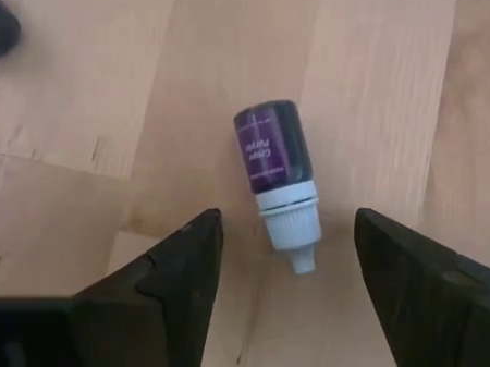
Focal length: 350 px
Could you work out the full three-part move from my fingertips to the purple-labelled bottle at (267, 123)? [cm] left by 0.6 centimetres, up by 3.4 centimetres and back by 0.3 centimetres
